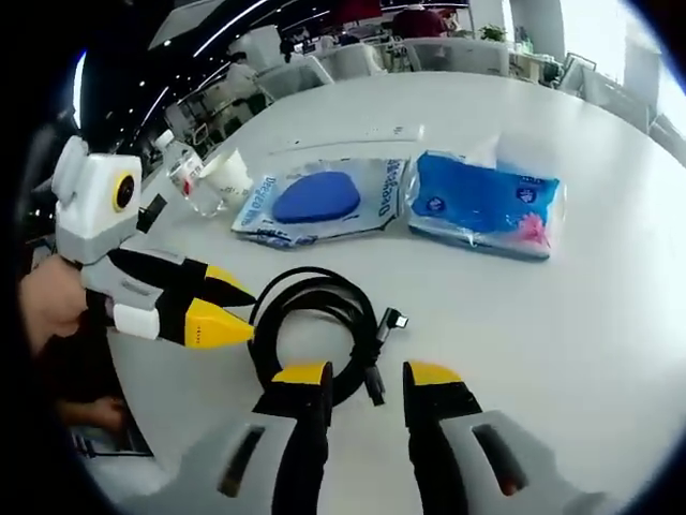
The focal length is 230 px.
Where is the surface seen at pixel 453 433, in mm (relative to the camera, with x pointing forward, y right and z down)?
(50, 29, 53)

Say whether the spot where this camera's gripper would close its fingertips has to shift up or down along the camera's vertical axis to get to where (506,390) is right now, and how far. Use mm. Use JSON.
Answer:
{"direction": "down", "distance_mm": 37}

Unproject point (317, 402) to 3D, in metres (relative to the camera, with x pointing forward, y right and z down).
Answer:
(0.069, -0.015, 0.050)

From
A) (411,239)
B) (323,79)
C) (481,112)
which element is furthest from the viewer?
(323,79)

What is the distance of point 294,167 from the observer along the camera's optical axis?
32.0cm

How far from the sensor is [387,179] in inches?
9.68

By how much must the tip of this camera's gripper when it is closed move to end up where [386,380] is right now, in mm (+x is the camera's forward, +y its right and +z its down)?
(21, 8, 31)

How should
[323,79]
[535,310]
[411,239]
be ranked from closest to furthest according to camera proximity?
[535,310]
[411,239]
[323,79]

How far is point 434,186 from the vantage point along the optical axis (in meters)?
0.187

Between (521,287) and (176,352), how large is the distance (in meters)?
0.396

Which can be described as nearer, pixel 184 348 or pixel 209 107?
pixel 184 348

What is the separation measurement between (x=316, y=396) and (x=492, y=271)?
0.167 metres

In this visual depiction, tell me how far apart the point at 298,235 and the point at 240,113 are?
3469mm

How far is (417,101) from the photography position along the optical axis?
1.335 feet

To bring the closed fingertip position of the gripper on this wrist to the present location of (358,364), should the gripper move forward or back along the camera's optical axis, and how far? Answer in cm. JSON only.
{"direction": "forward", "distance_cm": 2.5}

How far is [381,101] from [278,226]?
0.424 m

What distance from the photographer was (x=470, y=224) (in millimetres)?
179

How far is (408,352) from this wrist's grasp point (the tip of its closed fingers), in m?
0.040

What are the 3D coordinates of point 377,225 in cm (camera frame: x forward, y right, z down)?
(22.0, 1.8, -3.5)

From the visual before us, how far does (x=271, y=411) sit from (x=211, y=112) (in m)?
4.314

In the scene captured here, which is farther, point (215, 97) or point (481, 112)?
point (215, 97)

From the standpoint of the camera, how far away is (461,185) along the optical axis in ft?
0.575

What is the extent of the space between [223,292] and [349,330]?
0.106m

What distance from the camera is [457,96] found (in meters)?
0.397

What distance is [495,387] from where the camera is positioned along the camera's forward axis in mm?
122

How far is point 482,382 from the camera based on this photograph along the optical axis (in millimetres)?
128
